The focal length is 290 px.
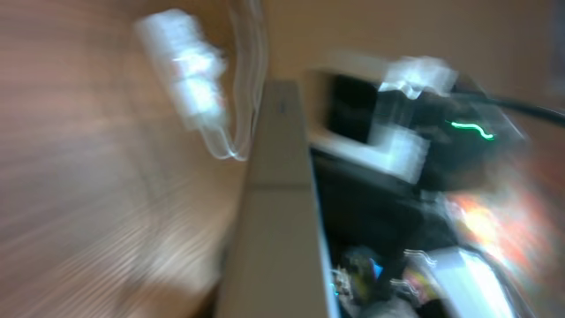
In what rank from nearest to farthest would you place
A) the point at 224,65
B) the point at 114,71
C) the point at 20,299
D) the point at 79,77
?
the point at 20,299, the point at 79,77, the point at 114,71, the point at 224,65

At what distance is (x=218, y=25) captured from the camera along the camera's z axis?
679 mm

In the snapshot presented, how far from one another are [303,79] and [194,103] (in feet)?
1.328

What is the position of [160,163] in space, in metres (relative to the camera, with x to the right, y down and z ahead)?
(-0.196, 0.007, 0.455)

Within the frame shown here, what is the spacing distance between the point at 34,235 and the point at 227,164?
39.9cm

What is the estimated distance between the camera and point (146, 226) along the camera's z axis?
41.6 cm

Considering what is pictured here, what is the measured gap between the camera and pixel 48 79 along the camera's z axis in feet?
1.011

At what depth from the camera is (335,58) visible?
79.5cm

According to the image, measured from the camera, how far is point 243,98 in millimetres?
771

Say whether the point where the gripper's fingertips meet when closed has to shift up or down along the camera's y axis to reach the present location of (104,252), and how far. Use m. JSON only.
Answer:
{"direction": "down", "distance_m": 0.080}

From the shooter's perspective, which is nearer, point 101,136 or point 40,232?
point 40,232

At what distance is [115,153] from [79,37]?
0.146 m

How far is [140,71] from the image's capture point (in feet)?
1.423

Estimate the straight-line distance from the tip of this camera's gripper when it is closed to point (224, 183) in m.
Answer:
0.556

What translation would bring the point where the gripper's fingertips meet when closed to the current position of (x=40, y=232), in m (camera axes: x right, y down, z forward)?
(-0.244, 0.040, 0.190)

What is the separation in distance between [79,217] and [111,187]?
55 millimetres

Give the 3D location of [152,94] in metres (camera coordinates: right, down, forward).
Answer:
(-0.208, -0.103, 0.453)

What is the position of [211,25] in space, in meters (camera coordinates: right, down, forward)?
(-0.163, -0.306, 0.648)

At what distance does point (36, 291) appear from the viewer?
0.279 m

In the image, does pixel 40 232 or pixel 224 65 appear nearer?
pixel 40 232

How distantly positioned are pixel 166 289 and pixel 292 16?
74.0 centimetres

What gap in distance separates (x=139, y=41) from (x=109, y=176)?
21.6 cm

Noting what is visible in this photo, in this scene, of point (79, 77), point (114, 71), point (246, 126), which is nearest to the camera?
point (79, 77)

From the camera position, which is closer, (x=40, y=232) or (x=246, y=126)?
(x=40, y=232)

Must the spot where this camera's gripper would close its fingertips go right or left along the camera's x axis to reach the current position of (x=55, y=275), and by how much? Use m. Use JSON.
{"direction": "left", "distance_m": 0.237}

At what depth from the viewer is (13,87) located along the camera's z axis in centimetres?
27.7

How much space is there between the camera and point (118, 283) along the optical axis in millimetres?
364
